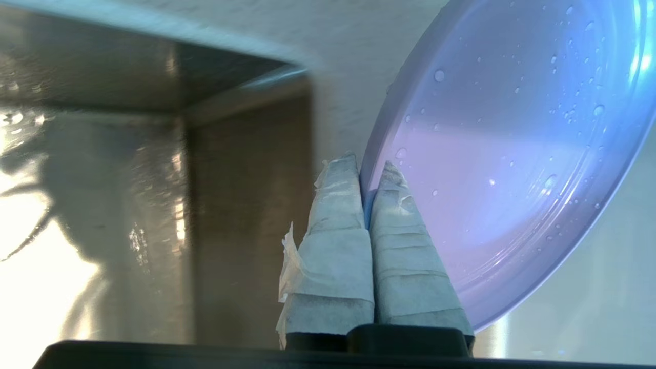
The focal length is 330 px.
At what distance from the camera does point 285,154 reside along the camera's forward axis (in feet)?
0.763

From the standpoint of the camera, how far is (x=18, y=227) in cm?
28.9

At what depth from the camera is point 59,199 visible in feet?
1.003

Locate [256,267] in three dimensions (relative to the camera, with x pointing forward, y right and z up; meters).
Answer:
(0.281, -0.062, -0.069)

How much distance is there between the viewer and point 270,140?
24.4 cm

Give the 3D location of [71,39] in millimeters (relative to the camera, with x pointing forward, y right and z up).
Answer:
(157, -125, 71)

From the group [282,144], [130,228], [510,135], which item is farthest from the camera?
[130,228]

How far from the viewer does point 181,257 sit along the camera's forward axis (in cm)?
38.2

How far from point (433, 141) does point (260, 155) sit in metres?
0.146

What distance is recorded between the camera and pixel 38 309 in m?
0.300

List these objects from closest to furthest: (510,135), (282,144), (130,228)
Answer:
(510,135)
(282,144)
(130,228)

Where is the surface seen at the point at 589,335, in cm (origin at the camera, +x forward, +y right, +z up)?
(26.6, 21.4, -12.2)

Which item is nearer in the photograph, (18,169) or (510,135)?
(510,135)

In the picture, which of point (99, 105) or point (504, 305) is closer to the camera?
point (504, 305)

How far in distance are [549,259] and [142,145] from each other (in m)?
0.380

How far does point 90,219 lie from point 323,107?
0.897 ft

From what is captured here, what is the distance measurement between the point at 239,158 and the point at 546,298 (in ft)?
0.968

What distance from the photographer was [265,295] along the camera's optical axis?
0.899ft

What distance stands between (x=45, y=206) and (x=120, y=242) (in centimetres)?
7.3

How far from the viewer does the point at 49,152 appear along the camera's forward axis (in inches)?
11.72

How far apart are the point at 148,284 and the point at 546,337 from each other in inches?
15.79

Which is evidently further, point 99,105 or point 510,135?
point 99,105

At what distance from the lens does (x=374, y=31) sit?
23.0 cm
